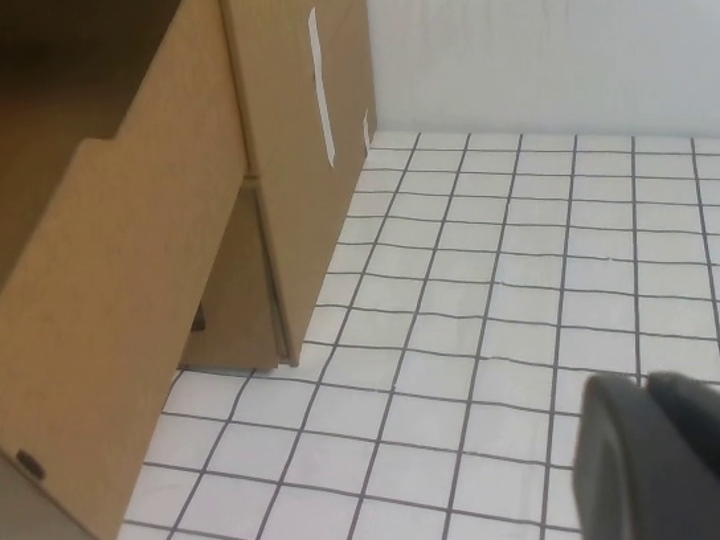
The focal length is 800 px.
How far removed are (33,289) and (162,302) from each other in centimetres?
9.1

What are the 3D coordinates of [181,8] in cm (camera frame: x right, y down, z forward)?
(-7.8, -11.5, 35.2)

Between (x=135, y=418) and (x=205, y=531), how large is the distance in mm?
124

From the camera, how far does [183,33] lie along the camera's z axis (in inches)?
13.91

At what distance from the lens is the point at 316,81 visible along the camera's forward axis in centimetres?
55.3

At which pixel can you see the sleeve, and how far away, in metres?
[302,85], 0.517 metres

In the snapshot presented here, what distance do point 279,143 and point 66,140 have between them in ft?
0.393

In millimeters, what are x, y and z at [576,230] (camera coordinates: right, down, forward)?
(164, -30, 616)

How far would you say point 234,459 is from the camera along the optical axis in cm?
46.6

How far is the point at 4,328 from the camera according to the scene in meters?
0.249

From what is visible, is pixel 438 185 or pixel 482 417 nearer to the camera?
pixel 482 417

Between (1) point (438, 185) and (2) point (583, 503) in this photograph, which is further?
(1) point (438, 185)

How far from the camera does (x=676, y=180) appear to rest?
656 millimetres

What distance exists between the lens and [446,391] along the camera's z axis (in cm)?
49.3

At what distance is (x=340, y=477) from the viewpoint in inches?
17.63

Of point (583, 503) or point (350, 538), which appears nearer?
point (583, 503)

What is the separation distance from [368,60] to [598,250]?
0.271 metres

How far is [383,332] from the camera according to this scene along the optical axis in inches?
21.38
